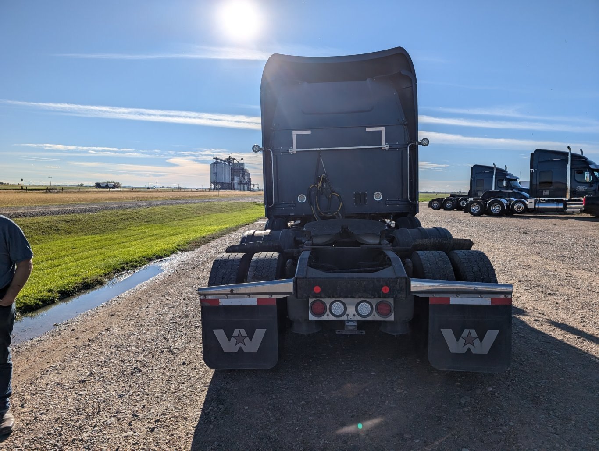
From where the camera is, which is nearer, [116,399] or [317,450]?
[317,450]

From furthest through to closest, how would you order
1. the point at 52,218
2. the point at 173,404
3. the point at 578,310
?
1. the point at 52,218
2. the point at 578,310
3. the point at 173,404

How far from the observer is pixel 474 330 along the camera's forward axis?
3244 mm

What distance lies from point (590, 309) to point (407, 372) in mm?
3665

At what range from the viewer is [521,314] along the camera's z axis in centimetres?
535

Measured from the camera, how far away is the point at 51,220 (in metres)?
17.9

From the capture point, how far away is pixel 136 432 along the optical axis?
282 centimetres

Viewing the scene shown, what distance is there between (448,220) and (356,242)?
20.4 meters

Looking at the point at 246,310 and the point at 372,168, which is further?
the point at 372,168

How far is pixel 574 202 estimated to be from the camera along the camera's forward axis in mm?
23797

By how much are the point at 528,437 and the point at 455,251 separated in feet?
5.58

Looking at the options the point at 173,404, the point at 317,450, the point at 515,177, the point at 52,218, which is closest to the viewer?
the point at 317,450

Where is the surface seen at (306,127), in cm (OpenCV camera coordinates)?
(11, -148, 582)

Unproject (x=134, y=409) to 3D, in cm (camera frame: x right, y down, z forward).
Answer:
(-133, 149, 312)

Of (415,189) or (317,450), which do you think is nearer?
(317,450)

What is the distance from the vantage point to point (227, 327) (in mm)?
3426

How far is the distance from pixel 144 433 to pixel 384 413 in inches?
70.3

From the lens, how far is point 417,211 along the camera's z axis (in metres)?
6.03

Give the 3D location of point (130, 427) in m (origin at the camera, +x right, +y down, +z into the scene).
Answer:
(-1.26, 1.51, 2.88)

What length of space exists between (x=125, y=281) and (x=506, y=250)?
1007cm

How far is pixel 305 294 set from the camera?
320 cm

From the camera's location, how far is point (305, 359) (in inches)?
159

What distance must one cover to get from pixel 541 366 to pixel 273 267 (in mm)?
2751
